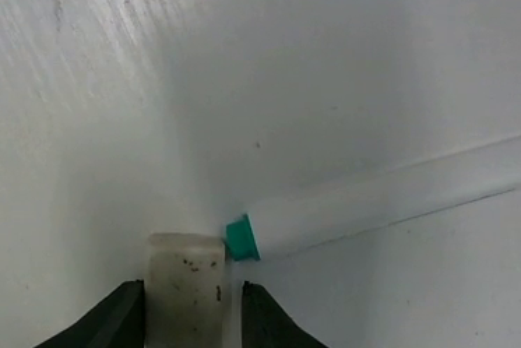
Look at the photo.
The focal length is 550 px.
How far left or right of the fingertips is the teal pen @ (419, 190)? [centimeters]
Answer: 6.0 centimeters to the right
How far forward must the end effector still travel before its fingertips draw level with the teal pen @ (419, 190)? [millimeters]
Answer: around 15 millimeters
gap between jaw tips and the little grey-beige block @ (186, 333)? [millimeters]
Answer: around 11 millimeters
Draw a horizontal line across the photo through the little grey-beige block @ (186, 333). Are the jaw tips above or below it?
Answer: above
